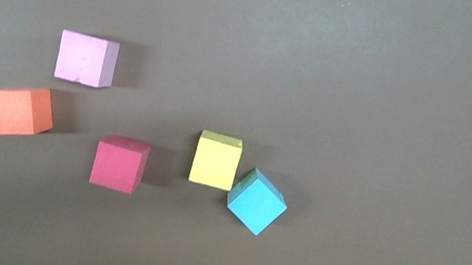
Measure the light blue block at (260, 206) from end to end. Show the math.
Actual size: about 7.1 cm
Edge pixels: (239, 183), (273, 221)
Apparent size = sqrt((273 - 239)^2 + (221 - 183)^2) = 51 px
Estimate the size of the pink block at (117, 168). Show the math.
Actual size: about 7.3 cm
Edge pixels: (112, 188), (127, 138)
Apparent size = sqrt((127 - 112)^2 + (188 - 138)^2) = 52 px
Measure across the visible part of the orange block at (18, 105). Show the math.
Actual size: about 5.9 cm
Edge pixels: (18, 89), (18, 134)
Apparent size = 134 - 89 = 45 px
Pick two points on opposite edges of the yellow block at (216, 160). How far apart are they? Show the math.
Actual size: about 5.8 cm
Edge pixels: (195, 155), (238, 165)
Apparent size = sqrt((238 - 195)^2 + (165 - 155)^2) = 44 px
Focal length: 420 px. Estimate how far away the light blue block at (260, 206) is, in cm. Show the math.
Distance from the camera = focal length * actual size / apparent size = 420 * 7.1 / 51 = 58.5 cm
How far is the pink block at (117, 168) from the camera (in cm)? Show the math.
Distance from the camera = focal length * actual size / apparent size = 420 * 7.3 / 52 = 59.0 cm
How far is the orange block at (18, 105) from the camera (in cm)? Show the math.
Distance from the camera = focal length * actual size / apparent size = 420 * 5.9 / 45 = 55.1 cm
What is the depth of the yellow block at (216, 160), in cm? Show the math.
Distance from the camera = focal length * actual size / apparent size = 420 * 5.8 / 44 = 55.4 cm
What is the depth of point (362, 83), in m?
0.597
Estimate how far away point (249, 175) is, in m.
0.616
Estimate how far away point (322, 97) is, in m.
0.602
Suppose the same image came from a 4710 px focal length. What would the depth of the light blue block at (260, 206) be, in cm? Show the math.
Distance from the camera = focal length * actual size / apparent size = 4710 * 7.1 / 51 = 655.7 cm
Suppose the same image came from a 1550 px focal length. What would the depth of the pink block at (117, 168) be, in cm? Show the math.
Distance from the camera = focal length * actual size / apparent size = 1550 * 7.3 / 52 = 217.6 cm
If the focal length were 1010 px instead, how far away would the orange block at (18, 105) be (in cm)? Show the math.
Distance from the camera = focal length * actual size / apparent size = 1010 * 5.9 / 45 = 132.4 cm
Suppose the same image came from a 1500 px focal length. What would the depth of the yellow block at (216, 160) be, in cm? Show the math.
Distance from the camera = focal length * actual size / apparent size = 1500 * 5.8 / 44 = 197.7 cm
